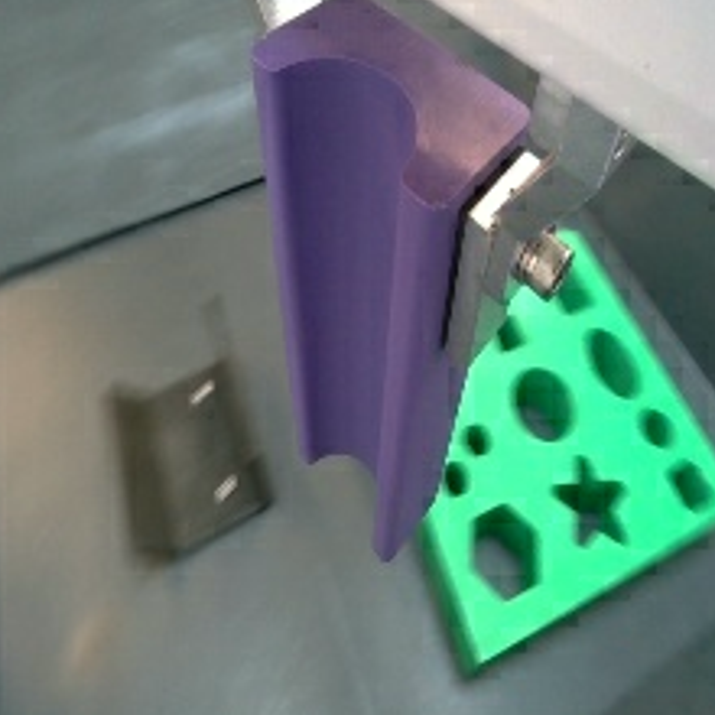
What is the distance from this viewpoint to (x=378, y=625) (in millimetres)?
390

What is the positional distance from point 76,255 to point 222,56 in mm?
227

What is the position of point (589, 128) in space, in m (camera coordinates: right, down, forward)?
(0.040, -0.030, 0.087)

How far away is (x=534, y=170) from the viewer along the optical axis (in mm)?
102

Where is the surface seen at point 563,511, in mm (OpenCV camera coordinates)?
(153, 86, 376)

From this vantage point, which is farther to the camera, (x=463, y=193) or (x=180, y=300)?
(x=180, y=300)

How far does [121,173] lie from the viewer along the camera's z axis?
0.544m

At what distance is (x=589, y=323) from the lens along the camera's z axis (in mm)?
447

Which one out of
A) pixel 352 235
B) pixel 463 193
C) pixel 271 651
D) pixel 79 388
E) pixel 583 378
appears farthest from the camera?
pixel 79 388

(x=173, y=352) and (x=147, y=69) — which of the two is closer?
(x=173, y=352)

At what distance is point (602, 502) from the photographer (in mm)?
404

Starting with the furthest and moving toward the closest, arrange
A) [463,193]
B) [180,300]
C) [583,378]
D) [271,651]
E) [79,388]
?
[180,300] > [79,388] > [583,378] > [271,651] > [463,193]

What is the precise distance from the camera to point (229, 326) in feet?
1.658

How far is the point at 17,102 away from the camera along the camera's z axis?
0.510 metres

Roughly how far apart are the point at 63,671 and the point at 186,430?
15.9 cm

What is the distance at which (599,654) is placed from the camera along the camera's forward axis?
1.248 ft

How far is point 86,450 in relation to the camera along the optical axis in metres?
0.449

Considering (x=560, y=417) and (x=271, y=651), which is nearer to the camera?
(x=271, y=651)

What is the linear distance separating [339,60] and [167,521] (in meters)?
0.357

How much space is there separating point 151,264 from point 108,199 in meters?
0.074

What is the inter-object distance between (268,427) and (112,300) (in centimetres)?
20.2

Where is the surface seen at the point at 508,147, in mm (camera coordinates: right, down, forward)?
(33, -34, 108)

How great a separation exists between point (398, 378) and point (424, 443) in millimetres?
40
